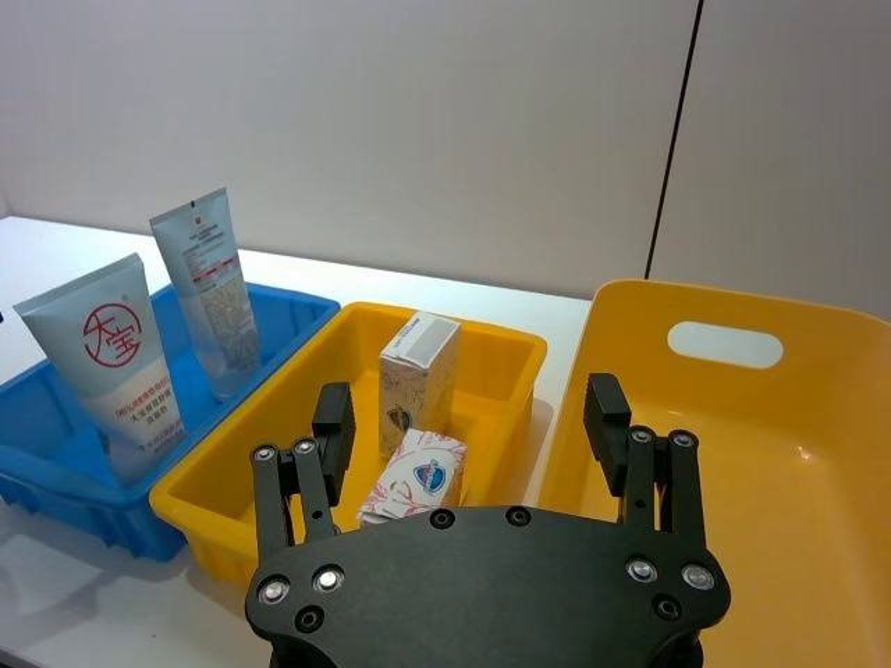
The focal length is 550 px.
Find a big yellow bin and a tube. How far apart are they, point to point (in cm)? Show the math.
Big yellow bin: pixel (794, 432), depth ≈ 41.6 cm
Tube: pixel (192, 235), depth ≈ 37.3 cm
Offset across the image ≈ 46.3 cm
Depth offset = 41.6 - 37.3 = 4.3 cm
Distance = sqrt(offset across the image^2 + depth offset^2) = sqrt(46.3^2 + 4.3^2) = 46.5 cm
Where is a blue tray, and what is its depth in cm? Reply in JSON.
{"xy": [57, 473], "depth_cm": 32.9}
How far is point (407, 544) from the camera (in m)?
0.116
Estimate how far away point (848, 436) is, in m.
0.378
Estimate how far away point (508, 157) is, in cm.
54.8
